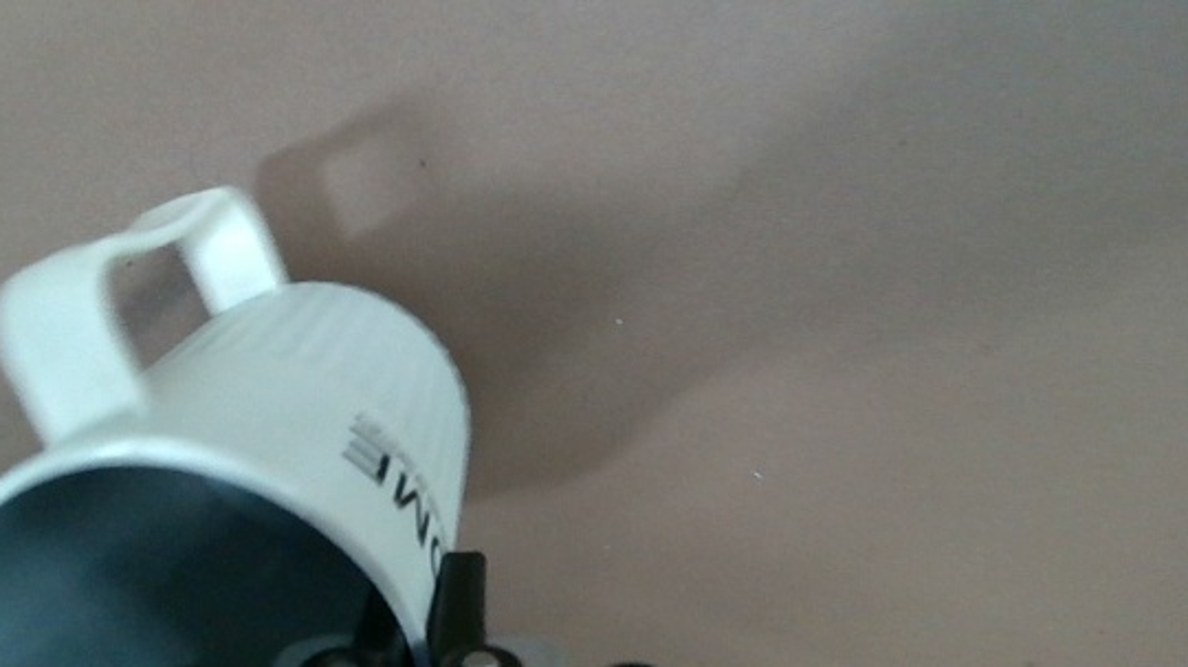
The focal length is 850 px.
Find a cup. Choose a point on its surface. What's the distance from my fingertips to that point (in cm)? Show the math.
Where the fingertips would meet: pixel (433, 595), depth ≈ 16.4 cm
Cup: pixel (223, 500), depth ≈ 21.2 cm
Forward = object depth - fingertip depth = 21.2 - 16.4 = 4.8 cm
Right of the fingertips ≈ -5.6 cm
Down from the fingertips ≈ -0.6 cm
Total distance = √(forward² + right² + down²) = √(4.8² + (-5.6)² + (-0.6)²) = 7.4 cm
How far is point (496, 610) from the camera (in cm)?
26.0
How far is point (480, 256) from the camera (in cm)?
23.2
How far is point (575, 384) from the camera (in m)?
0.240
